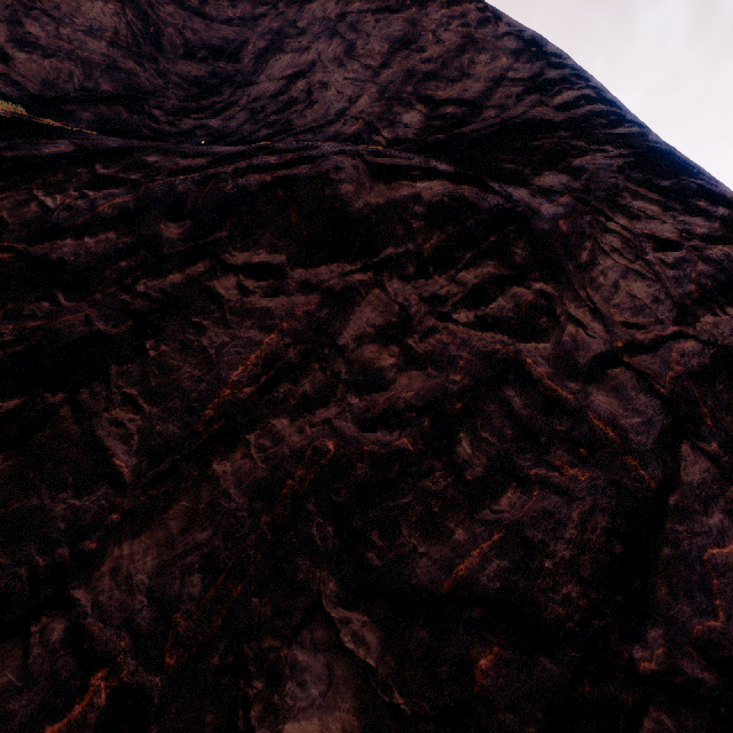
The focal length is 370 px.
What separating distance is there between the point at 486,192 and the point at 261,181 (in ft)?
5.61

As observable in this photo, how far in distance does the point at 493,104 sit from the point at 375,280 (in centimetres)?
482

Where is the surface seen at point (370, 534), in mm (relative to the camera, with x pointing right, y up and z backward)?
(17, -701, -1531)

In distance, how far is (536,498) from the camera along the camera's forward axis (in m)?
1.64

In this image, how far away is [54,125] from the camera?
3.97m

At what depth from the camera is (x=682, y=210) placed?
3.19 m

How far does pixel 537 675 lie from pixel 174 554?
54.3 inches

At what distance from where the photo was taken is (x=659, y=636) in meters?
1.34

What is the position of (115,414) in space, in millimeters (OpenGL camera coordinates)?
(-1221, -231, -1780)

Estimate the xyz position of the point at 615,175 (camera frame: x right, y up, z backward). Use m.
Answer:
(2.42, 1.85, -3.56)

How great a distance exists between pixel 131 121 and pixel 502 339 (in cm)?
710

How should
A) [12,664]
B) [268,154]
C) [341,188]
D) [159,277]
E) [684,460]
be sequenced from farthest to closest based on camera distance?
[268,154]
[341,188]
[159,277]
[684,460]
[12,664]

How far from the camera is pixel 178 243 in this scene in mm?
2449

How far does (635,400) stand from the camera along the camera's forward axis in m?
2.00

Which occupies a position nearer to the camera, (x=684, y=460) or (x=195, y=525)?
(x=195, y=525)

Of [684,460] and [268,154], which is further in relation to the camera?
[268,154]

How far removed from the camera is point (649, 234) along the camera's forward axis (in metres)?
2.88

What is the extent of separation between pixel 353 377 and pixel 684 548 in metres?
1.65

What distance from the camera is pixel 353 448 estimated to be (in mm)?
1753

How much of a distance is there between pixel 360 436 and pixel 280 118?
6013 mm

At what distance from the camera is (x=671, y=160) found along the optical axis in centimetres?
394

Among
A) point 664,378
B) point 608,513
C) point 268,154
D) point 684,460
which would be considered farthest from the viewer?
point 268,154

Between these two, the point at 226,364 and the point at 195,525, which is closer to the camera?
the point at 195,525
